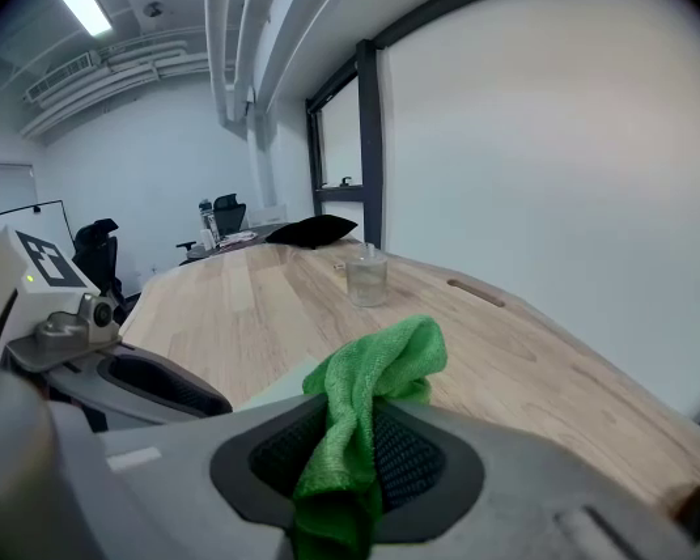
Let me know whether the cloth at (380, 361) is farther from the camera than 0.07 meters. Yes
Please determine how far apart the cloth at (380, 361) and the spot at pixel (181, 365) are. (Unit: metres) 0.273
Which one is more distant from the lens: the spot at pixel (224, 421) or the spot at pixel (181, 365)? spot at pixel (181, 365)
